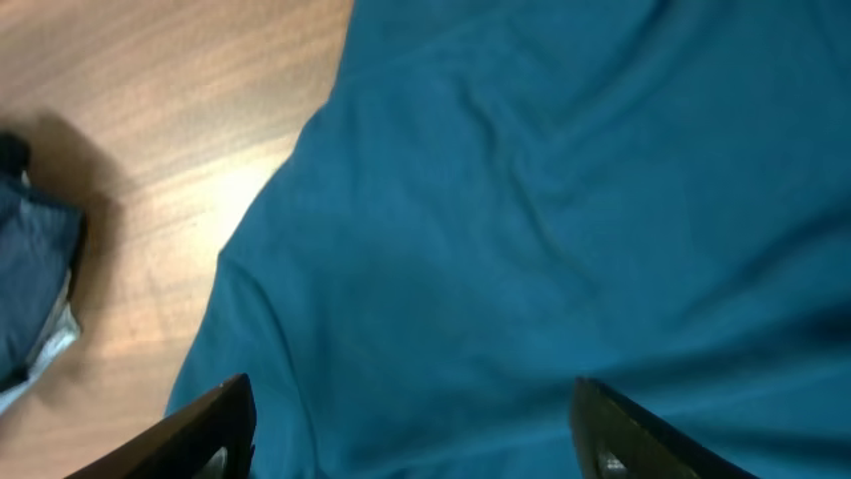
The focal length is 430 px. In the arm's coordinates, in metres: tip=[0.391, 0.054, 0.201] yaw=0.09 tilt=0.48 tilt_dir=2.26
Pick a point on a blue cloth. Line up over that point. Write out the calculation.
Blue cloth: pixel (551, 212)
Spot straight below the gripper: (509, 277)
Offset right in the image: about 0.026 m
Offset up in the image: about 0.046 m
Image right, in the arm's axes = (cos(yaw), sin(yaw)) = (cos(0.09), sin(0.09)) = (0.996, 0.090)
Image up, in the arm's axes = (-sin(yaw), cos(yaw)) = (-0.090, 0.996)
Move = offset right * image right + offset up * image up = 0.026 * (0.996, 0.090) + 0.046 * (-0.090, 0.996) = (0.022, 0.048) m
Goal = tip + move = (0.391, 0.054) + (0.022, 0.048) = (0.413, 0.102) m
Length of the move = sqrt(0.022^2 + 0.048^2) = 0.053 m
Already lined up (within 0.02 m)? 0.053 >= 0.02, so no
